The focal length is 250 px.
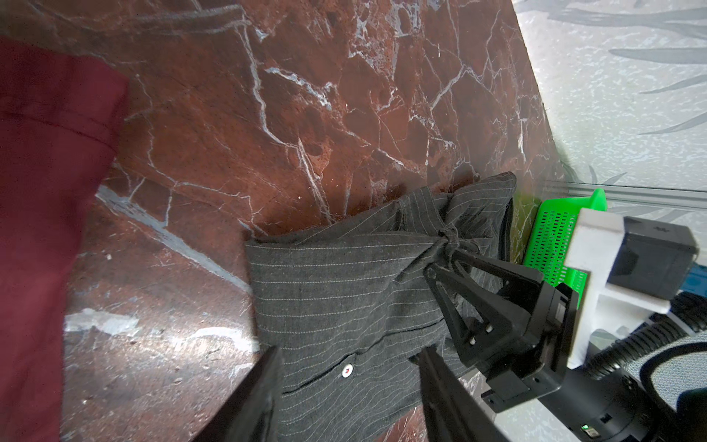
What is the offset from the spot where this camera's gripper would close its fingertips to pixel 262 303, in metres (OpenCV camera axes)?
(-0.068, 0.008, 0.094)

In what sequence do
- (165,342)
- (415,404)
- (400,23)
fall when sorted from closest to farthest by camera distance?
(165,342) < (400,23) < (415,404)

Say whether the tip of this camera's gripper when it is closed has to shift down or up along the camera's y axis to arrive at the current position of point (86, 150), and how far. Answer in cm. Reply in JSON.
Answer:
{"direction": "up", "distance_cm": 7.6}

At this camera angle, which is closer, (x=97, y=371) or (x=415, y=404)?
(x=97, y=371)

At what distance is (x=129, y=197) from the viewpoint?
138mm

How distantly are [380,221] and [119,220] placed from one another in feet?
0.610

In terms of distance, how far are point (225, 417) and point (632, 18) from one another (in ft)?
1.966

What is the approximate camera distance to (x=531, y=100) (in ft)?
1.479

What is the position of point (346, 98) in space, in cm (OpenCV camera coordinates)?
(-0.5, -9.7, 21.2)

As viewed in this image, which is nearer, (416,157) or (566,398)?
(566,398)

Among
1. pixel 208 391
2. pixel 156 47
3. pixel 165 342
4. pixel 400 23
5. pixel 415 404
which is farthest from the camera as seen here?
pixel 415 404

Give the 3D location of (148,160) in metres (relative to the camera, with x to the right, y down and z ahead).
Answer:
(-0.115, -0.032, 0.140)

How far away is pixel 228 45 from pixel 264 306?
16.7cm

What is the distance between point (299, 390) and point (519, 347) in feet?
0.580

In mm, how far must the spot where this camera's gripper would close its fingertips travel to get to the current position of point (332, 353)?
144

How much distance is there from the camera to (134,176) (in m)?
0.137

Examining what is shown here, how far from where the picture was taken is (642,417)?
15.8 cm

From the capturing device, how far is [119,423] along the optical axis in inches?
6.05

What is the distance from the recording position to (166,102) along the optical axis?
0.460ft

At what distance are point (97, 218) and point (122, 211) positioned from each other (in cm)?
1.0

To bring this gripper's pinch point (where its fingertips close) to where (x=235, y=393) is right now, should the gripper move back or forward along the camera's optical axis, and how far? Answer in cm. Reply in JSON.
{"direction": "back", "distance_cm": 2.3}

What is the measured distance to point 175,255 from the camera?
156 millimetres

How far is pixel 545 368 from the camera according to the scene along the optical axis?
0.507ft

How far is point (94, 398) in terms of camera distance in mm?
144

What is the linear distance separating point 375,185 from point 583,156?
704 mm

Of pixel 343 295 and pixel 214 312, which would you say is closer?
pixel 214 312

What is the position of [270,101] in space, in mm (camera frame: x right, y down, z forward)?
(-58, -78, 175)
